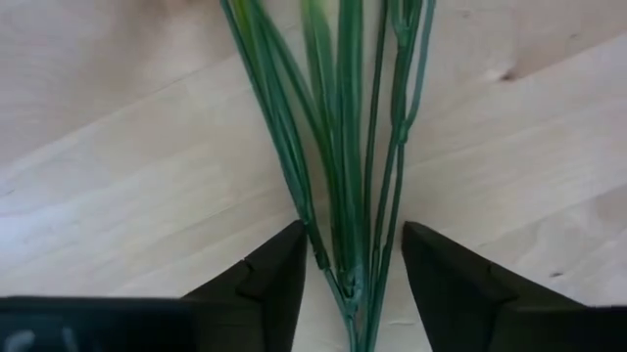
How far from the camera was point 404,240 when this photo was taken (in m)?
0.100

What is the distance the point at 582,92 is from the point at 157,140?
13.3 cm

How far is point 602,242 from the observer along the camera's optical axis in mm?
97

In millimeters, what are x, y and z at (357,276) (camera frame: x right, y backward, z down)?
(13, -98, 30)

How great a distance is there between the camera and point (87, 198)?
0.104 m

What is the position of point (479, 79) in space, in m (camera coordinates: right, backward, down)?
(0.050, -0.097, -0.031)

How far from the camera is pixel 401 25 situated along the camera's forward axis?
93 mm

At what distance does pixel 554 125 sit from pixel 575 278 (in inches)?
1.88

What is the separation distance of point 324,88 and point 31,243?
109 millimetres

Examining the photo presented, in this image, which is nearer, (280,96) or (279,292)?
(279,292)

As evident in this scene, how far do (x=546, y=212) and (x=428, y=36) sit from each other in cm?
6.5

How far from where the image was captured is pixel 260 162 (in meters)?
0.097

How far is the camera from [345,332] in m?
0.100

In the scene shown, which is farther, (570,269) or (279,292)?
(570,269)

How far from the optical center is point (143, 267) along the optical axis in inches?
4.07

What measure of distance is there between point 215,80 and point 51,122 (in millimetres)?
58

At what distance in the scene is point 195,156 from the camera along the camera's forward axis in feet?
0.333

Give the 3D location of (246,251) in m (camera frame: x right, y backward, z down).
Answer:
(-0.023, -0.102, 0.024)

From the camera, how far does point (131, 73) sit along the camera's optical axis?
0.102 m

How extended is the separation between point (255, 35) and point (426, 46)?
51mm
